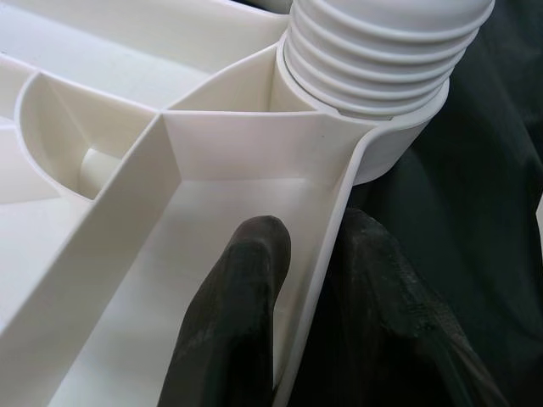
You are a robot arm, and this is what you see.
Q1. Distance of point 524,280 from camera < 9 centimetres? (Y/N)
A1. N

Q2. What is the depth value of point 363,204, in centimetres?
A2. The distance between the lens and point 363,204 is 13.2 centimetres.

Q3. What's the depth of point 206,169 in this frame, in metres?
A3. The camera sees point 206,169 at a depth of 0.130 metres.

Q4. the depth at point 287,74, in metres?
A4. In camera coordinates, point 287,74 has a depth of 0.106 metres.

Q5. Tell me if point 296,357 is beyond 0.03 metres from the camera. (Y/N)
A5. Y

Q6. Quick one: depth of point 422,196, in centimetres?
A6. From the lens, point 422,196 is about 13.1 centimetres away.

